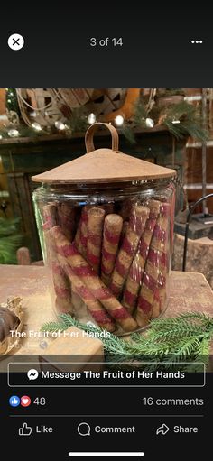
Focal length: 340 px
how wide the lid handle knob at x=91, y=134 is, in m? 0.053
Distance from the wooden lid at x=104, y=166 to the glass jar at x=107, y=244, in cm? 11.2
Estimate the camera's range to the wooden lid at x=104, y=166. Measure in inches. 18.4
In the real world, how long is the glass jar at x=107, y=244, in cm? 31.4
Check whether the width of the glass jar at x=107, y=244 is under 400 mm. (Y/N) Y
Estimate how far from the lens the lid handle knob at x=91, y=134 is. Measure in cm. 55.3
